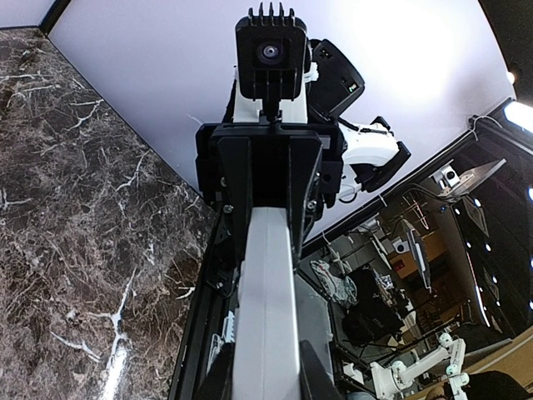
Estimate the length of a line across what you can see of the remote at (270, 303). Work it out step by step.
Physical size ≈ 1.9 cm
Opposite edges: (239, 303), (295, 303)
Apparent size = 295 - 239 = 56 px
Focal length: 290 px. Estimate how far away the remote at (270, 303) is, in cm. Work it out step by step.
Distance from the camera = focal length * physical size / apparent size = 290 * 1.9 / 56 = 9.8 cm
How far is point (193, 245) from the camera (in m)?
0.579
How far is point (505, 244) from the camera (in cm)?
324.1
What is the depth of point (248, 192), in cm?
14.9
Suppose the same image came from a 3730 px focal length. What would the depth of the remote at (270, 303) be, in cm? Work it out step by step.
Distance from the camera = focal length * physical size / apparent size = 3730 * 1.9 / 56 = 126.6 cm
